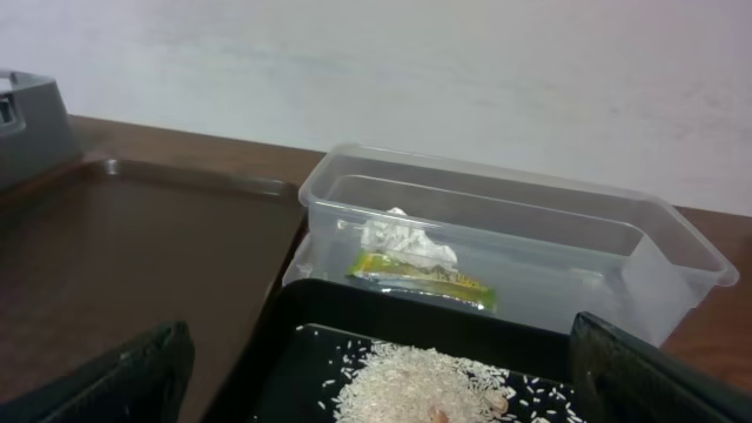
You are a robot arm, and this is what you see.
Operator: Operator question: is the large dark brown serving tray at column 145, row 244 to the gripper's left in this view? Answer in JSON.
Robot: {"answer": true}
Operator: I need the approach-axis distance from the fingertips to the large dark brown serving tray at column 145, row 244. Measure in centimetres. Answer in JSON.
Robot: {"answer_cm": 25.6}
